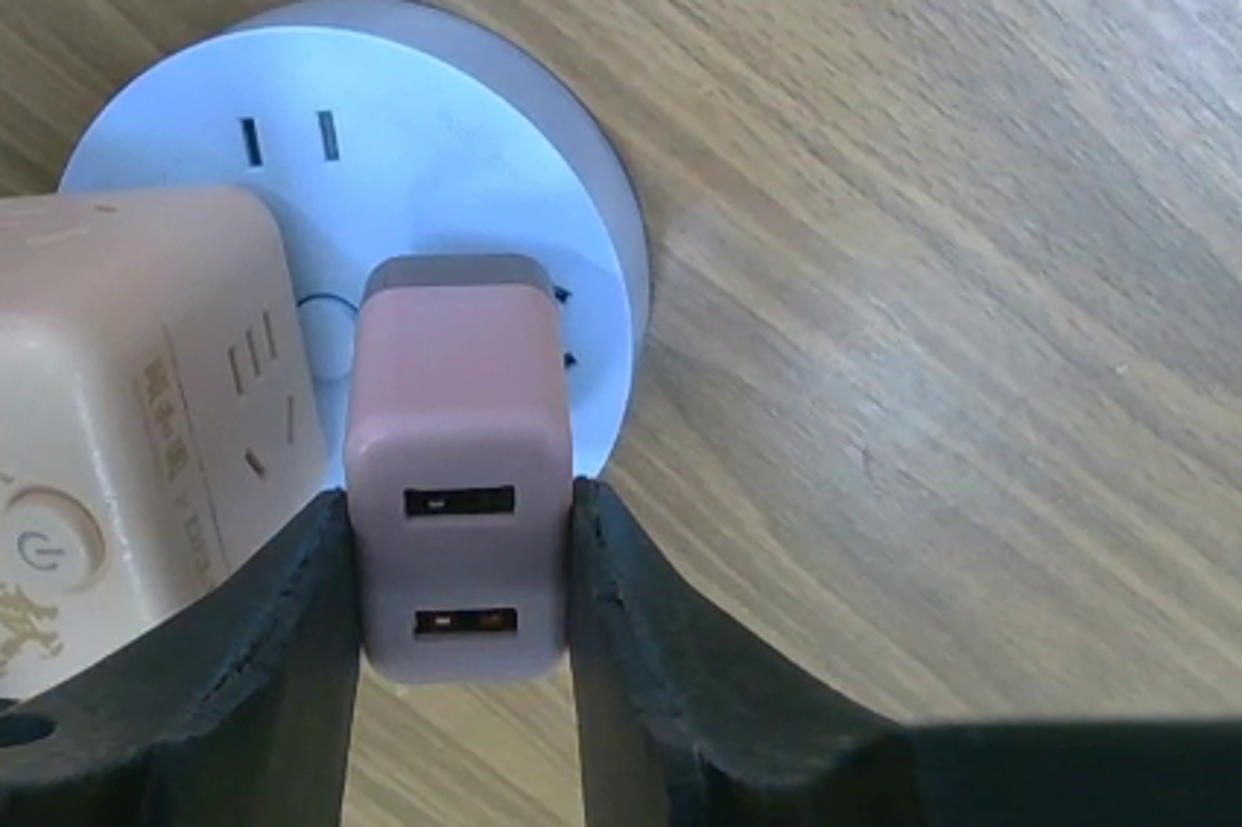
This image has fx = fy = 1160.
Would making a life-size cutout of the small pink two-slot plug at 460,436 as large as the power button at 51,533 really is require scaling it up?
no
Left or right: which direction should I push the power button at 51,533 to close its gap with the photo's centre line?
right
Drawing a vertical divider line midway between the round white socket hub at 390,124 and the power button at 51,533, which side of it is the round white socket hub at 390,124 on, right or left?
right
Is the round white socket hub at 390,124 farther from the left or right edge of the photo?
right
Suppose the power button at 51,533 gets the label 'larger item' and the small pink two-slot plug at 460,436 gets 'smaller item'. Is that labeling mistaken?
yes
